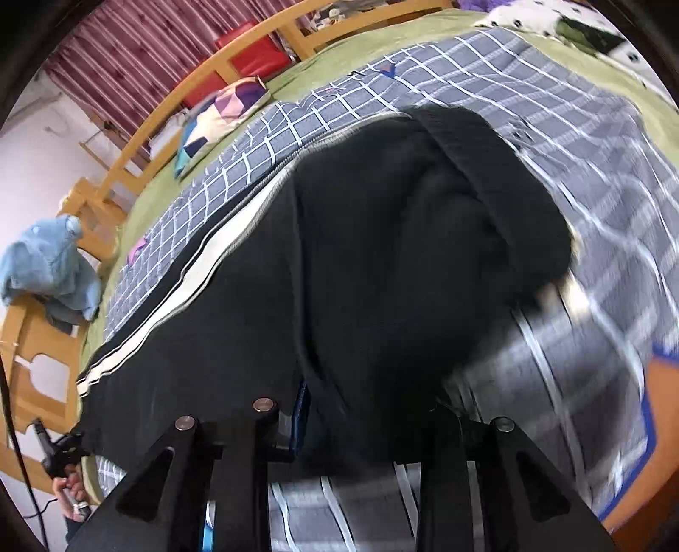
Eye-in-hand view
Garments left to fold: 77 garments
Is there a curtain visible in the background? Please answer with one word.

Yes

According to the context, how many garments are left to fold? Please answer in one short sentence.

There are 77 garments left to fold.

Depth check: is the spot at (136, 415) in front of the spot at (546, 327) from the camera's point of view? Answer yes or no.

No.

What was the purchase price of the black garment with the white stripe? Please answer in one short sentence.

The price of the garment cannot be determined from the photo.

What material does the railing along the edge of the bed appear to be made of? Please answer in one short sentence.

The railing appears to be made of wood.

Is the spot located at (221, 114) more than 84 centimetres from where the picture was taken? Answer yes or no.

No.

